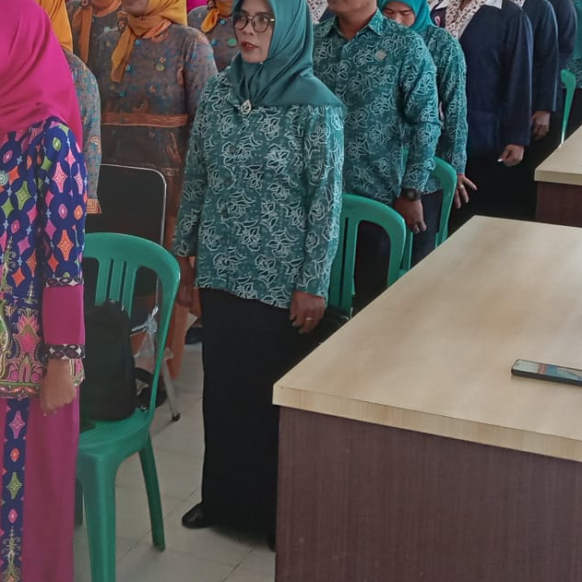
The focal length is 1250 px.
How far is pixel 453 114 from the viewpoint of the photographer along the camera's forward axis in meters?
4.37

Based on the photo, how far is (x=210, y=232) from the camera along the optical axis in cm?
308

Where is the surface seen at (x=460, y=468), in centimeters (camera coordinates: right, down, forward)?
(29, 30, 227)

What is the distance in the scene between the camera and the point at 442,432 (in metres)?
2.24

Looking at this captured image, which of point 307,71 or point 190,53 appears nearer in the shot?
point 307,71

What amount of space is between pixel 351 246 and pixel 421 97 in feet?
2.05

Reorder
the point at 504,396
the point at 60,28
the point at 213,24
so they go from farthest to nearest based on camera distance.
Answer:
the point at 213,24 → the point at 60,28 → the point at 504,396

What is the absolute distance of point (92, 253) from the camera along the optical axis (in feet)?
10.3

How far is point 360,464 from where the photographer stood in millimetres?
2353

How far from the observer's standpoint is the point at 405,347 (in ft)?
8.25

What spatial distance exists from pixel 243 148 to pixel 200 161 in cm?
20

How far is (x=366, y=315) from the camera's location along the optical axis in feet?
8.85

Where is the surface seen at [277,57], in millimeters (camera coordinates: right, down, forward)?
(-31, -558, 2952)

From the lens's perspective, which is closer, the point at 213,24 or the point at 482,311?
the point at 482,311

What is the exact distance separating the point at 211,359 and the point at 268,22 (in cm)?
87

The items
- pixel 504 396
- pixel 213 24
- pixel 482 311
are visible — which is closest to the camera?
pixel 504 396

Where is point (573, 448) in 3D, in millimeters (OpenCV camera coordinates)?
(462, 254, 2163)

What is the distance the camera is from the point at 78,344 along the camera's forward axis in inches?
100

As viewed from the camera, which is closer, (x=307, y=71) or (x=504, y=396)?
(x=504, y=396)

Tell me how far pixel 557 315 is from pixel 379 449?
25.0 inches

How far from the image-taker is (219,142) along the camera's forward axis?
3.04 meters

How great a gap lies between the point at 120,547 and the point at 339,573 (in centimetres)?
97

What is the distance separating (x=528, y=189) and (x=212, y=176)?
2819 millimetres
